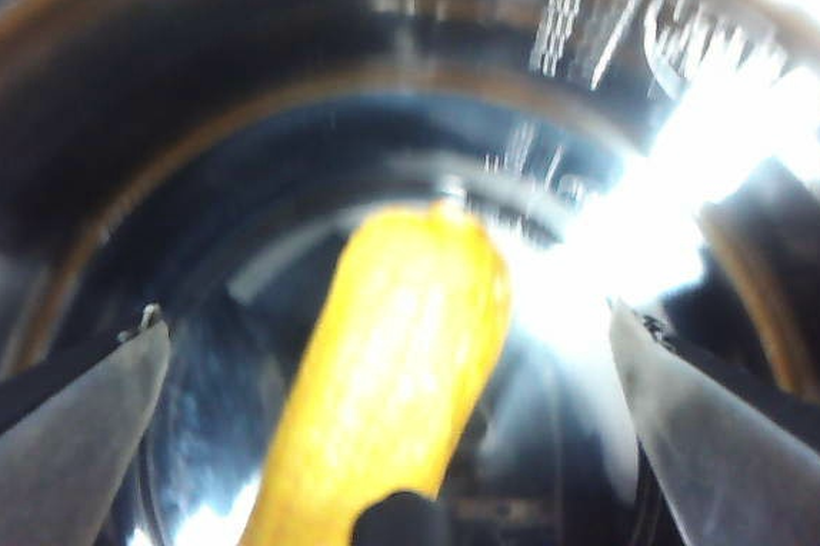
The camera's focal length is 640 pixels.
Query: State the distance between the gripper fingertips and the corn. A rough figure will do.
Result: 13 mm
